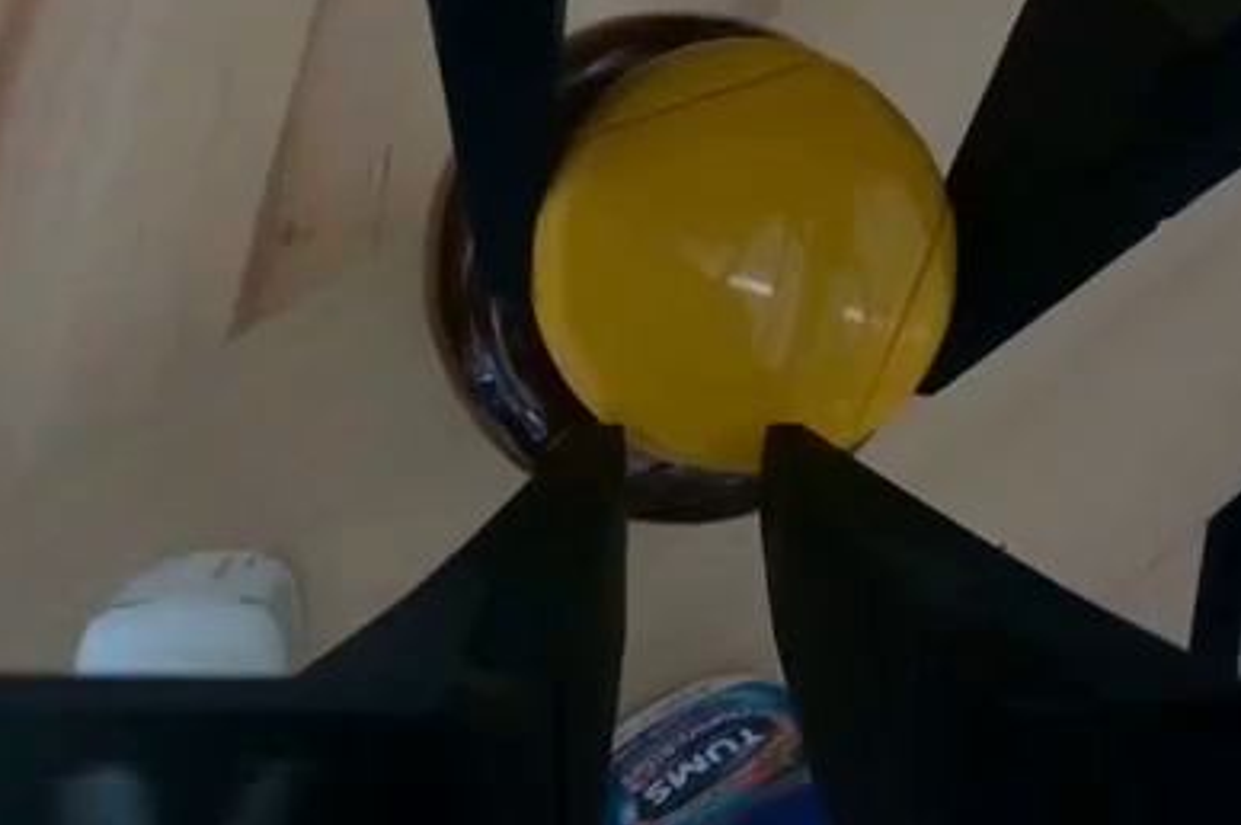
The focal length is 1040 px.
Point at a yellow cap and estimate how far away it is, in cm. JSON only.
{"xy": [743, 238], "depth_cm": 10.5}
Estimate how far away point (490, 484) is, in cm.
26.1
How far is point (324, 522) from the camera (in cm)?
25.2
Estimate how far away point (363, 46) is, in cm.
30.6
